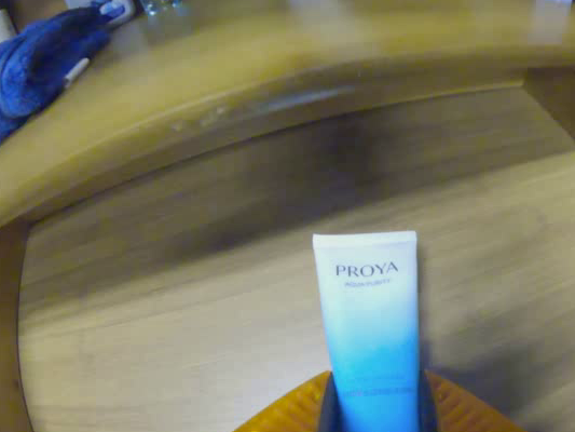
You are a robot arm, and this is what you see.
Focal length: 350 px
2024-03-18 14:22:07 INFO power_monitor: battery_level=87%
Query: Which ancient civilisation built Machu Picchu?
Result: Machu Picchu was built by the Inca.
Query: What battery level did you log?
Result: 87%
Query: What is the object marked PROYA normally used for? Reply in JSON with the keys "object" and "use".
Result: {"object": "squeeze tube", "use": "holding and dispensing a skincare product"}
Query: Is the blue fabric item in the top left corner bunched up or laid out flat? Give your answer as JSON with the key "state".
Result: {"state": "bunched up"}
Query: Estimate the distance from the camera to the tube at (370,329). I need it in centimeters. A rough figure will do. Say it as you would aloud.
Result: eleven centimetres
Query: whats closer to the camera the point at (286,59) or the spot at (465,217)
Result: the point at (286,59)
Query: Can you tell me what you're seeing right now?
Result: A white and blue PROYA tube is between my orange-tipped gripper fingers over a wooden surface, with a raised curved wooden ledge behind it and some blue fabric in the top left corner.
